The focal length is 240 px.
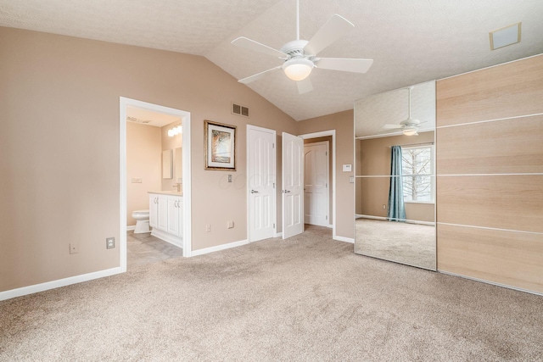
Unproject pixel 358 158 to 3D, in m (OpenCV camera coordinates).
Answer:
(1.38, -0.36, 3.81)

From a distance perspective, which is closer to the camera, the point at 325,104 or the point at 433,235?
the point at 433,235

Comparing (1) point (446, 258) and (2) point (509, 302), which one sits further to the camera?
(1) point (446, 258)

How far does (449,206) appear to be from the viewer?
2939 mm

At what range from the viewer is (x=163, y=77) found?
130 inches

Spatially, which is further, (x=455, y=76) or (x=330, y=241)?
(x=330, y=241)

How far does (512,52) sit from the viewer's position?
271 centimetres

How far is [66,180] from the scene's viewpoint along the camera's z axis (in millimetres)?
2611

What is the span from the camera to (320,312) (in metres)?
2.06

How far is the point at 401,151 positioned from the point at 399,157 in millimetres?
87

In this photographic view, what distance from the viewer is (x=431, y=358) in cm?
153

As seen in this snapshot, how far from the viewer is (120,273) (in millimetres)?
2932

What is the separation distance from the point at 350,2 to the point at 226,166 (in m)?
2.72

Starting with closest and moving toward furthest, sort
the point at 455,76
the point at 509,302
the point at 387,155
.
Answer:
1. the point at 509,302
2. the point at 455,76
3. the point at 387,155

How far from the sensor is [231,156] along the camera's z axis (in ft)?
13.5

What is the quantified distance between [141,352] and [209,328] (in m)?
0.46

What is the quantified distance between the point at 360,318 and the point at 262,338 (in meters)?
0.83

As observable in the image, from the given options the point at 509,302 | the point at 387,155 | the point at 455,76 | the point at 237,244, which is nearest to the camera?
the point at 509,302

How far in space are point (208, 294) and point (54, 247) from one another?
1715 millimetres

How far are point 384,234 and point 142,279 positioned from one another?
324 centimetres

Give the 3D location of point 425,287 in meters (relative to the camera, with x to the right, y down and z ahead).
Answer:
(1.63, 1.13, 2.56)

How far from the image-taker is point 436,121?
3029mm

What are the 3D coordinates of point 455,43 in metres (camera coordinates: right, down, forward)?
(2.06, -1.54, 2.71)
